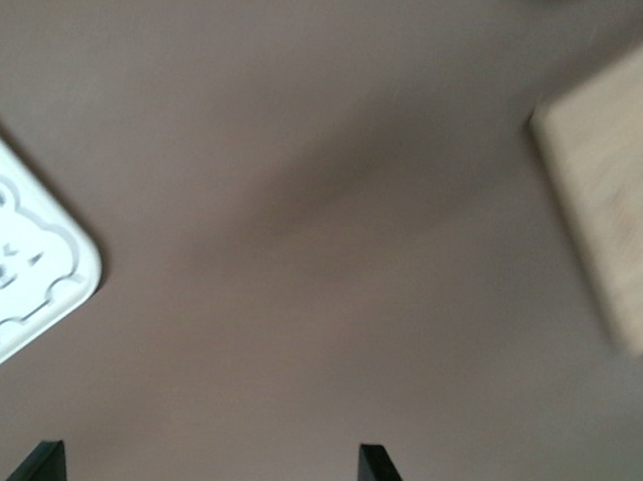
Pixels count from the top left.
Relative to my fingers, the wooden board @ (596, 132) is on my right.
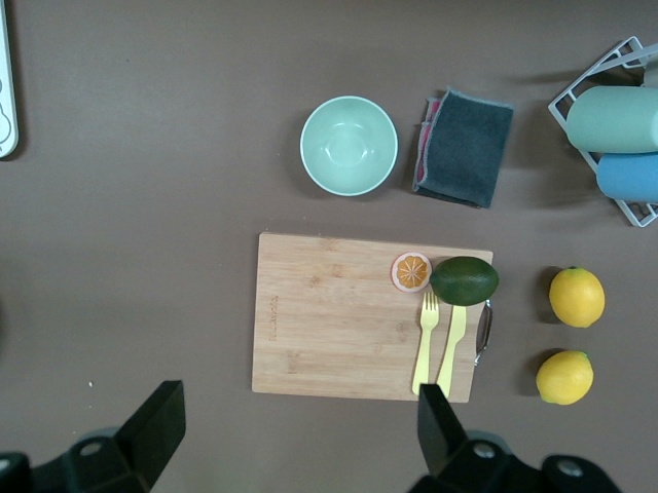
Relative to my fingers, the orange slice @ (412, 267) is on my right.
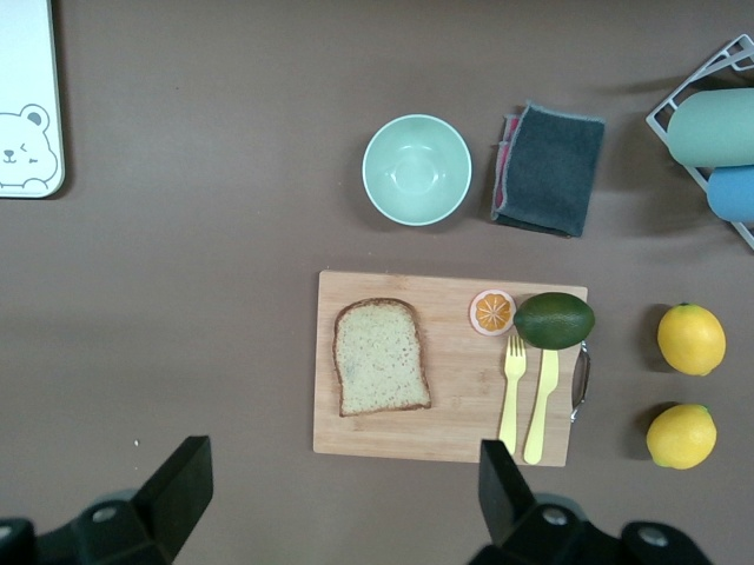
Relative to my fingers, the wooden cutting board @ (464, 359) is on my right.
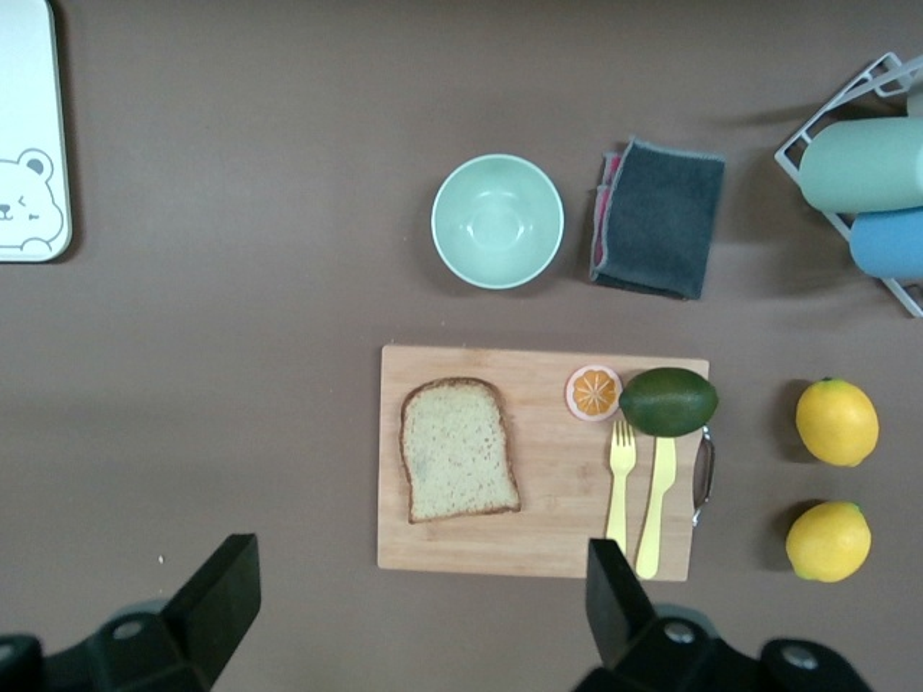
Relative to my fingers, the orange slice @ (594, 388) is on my right.
